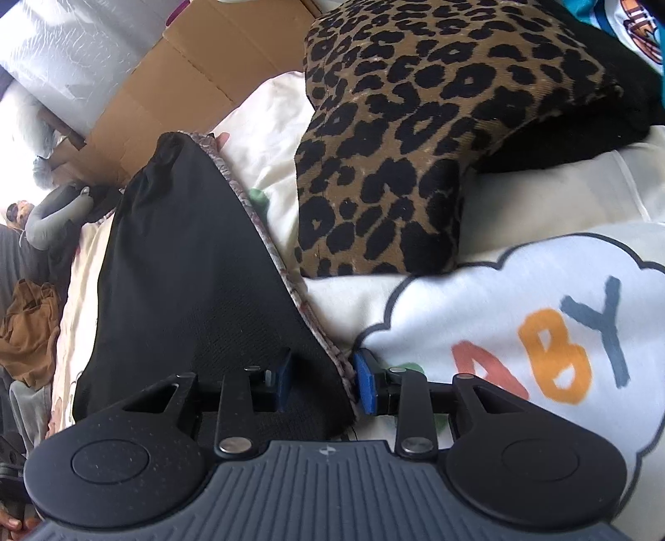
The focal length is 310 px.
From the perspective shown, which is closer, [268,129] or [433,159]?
[433,159]

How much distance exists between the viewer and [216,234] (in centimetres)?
24.2

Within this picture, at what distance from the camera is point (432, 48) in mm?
128

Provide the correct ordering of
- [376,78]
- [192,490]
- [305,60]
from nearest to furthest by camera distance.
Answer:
1. [192,490]
2. [376,78]
3. [305,60]

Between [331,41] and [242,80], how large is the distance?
310 mm

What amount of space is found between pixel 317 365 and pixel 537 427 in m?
0.107

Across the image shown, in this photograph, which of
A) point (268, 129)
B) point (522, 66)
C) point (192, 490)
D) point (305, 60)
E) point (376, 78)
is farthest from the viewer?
point (268, 129)

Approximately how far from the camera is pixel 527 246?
0.393ft

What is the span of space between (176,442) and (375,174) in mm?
142

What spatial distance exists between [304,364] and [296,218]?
10.0 cm

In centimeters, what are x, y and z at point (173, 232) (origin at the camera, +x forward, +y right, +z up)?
(30.6, -16.9, 5.5)

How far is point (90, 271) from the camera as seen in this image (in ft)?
1.777

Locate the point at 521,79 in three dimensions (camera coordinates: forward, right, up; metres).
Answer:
(0.099, 0.089, 0.094)

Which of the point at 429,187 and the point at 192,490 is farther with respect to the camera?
the point at 429,187

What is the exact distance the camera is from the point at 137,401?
0.067 m

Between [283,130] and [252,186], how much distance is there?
78 millimetres

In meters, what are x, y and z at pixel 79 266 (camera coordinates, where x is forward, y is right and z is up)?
(0.586, -0.621, 0.041)

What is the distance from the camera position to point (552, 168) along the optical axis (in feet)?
0.404

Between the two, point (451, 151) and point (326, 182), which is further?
point (326, 182)

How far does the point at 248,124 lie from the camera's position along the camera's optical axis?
0.356m

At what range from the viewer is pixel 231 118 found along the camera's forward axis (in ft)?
1.354

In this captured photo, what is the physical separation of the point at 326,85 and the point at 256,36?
11.54 inches

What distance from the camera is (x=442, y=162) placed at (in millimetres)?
119
